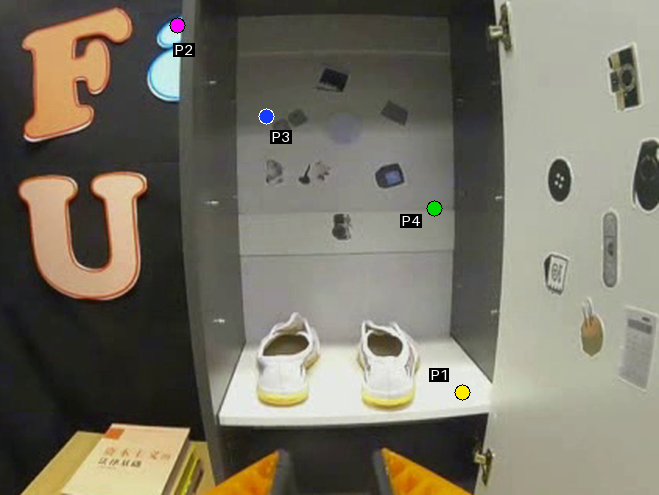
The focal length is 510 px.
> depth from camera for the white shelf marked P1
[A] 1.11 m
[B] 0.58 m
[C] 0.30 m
[B]
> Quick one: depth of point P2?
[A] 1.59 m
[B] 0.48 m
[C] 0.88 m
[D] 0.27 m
[C]
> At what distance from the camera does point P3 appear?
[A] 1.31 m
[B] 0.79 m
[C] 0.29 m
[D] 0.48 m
[B]
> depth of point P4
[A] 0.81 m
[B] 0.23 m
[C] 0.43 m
[A]
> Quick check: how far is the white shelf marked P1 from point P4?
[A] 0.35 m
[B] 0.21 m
[A]
